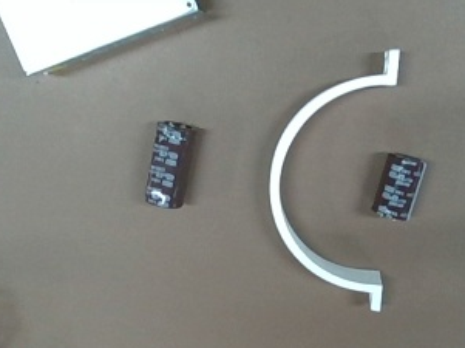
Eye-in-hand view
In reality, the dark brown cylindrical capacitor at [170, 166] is 28 mm wide.
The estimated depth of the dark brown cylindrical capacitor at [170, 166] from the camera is 443 mm.
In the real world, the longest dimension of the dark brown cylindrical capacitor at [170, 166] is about 63 mm.
